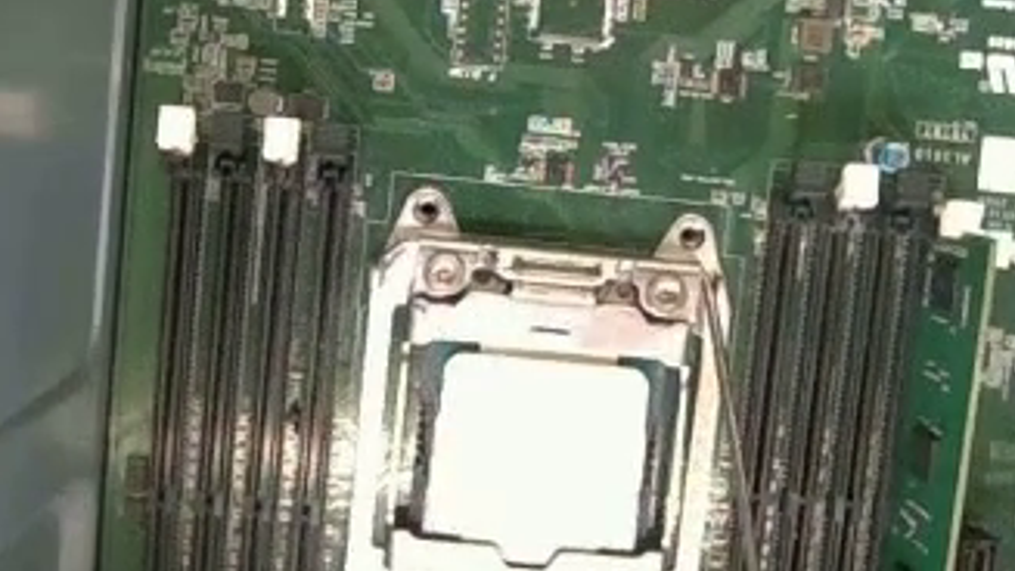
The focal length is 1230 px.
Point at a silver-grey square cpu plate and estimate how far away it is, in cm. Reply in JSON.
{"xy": [544, 448], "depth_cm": 25.8}
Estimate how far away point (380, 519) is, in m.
0.263
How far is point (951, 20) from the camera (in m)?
0.261
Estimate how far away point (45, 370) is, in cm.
22.6
